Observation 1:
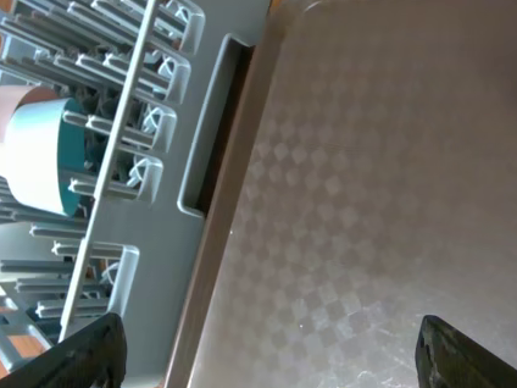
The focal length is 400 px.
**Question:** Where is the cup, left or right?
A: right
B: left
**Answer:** B

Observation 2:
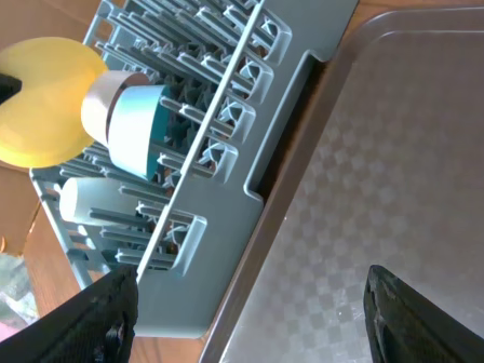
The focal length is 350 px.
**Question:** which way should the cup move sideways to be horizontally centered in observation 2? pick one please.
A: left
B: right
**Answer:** B

